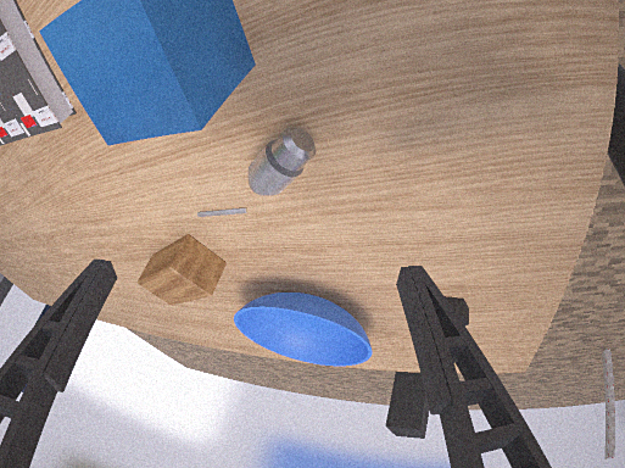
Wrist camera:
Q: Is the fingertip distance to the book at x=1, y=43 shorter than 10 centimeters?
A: nope
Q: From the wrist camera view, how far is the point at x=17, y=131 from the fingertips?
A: 21.4 centimeters
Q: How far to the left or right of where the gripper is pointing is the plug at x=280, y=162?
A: right: 0.7 centimeters
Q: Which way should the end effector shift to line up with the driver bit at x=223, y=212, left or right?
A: left
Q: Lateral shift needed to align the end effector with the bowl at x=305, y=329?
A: right: 2.5 centimeters
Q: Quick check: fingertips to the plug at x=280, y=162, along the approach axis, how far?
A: 6.1 centimeters
